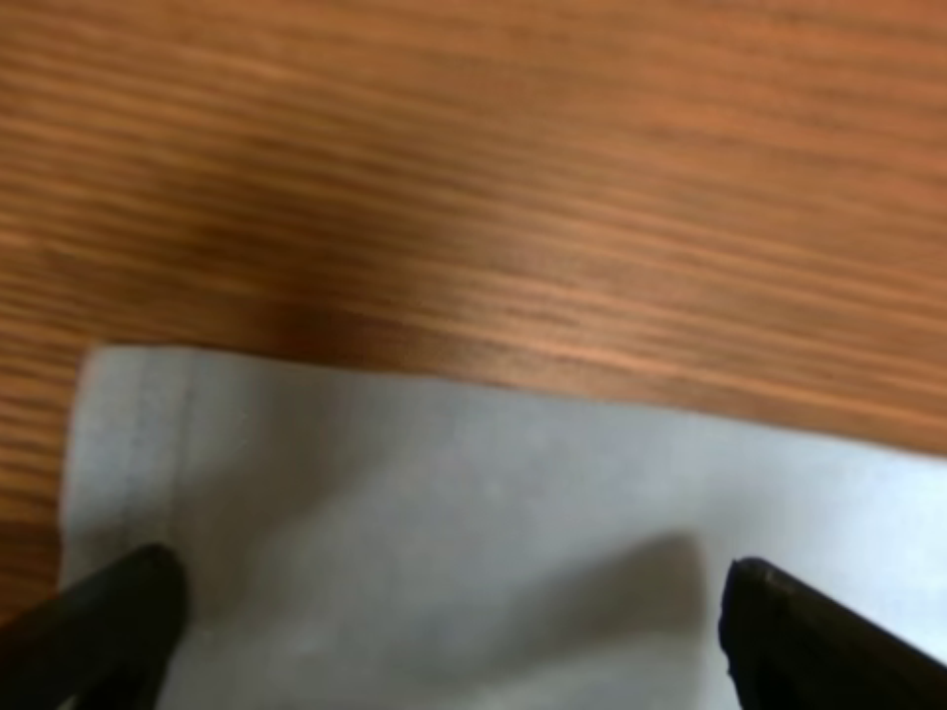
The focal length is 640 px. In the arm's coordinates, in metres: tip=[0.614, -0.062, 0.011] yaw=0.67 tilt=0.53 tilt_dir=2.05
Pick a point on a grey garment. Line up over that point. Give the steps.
Grey garment: pixel (456, 543)
Going straight down, the gripper lands at: (443, 567)
Gap right in the picture ≈ 0.002 m
Gap up in the picture ≈ 0.004 m
Picture right, in the arm's axes = (cos(yaw), sin(yaw)) = (cos(0.67), sin(0.67)) = (0.784, 0.621)
Picture up, in the arm's axes = (-sin(yaw), cos(yaw)) = (-0.621, 0.784)
Move = gap right · picture right + gap up · picture up = 0.002 · (0.784, 0.621) + 0.004 · (-0.621, 0.784) = (-0.001, 0.004) m
New position = tip + move = (0.614, -0.062) + (-0.001, 0.004) = (0.613, -0.058) m
Length of the move = √((-0.001)² + 0.004²) = 0.004 m
Already lined up (within 0.02 m)? 0.004 < 0.02, so yes
